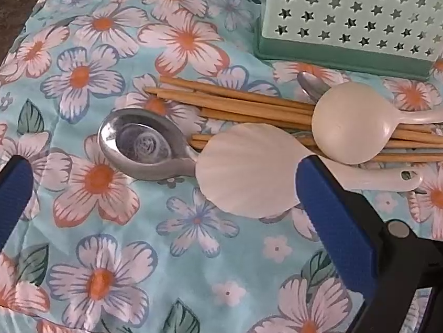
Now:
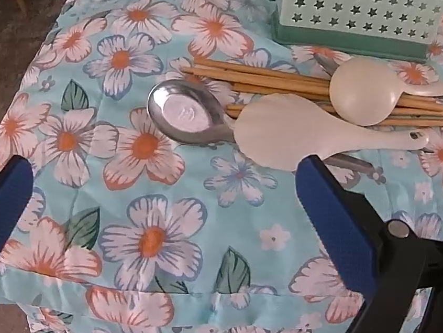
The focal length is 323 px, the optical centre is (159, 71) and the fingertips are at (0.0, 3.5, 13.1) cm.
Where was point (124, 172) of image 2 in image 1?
[75, 207]
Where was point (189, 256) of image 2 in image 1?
[136, 303]
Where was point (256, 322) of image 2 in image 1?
out of view
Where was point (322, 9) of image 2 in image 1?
[311, 21]
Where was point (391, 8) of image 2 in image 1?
[393, 22]
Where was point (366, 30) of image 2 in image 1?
[362, 45]
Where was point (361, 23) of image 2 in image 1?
[357, 38]
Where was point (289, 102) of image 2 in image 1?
[262, 134]
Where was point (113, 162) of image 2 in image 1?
[64, 195]
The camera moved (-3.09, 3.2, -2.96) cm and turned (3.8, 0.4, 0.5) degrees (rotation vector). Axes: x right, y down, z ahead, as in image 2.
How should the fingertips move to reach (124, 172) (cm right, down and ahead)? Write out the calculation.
In image 1: (75, 207)
Lens distortion: too large to triangulate
Estimated depth ~ 21.4 cm
Right of the camera ~ -2.4 cm
Down from the camera ~ 6.9 cm
Offset = (right, down, depth) - fingertips = (-2.4, 6.9, 21.4) - (0.0, 3.5, 13.1) = (-2.4, 3.4, 8.3) cm
Between the fingers? no
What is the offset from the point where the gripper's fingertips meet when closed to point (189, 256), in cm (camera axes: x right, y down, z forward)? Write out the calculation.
In image 1: (136, 303)
Lens distortion: too large to triangulate
Estimated depth ~ 17.1 cm
Right of the camera ~ 1.8 cm
Down from the camera ~ 11.1 cm
Offset = (right, down, depth) - fingertips = (1.8, 11.1, 17.1) - (0.0, 3.5, 13.1) = (1.8, 7.6, 4.0) cm
Between the fingers? no
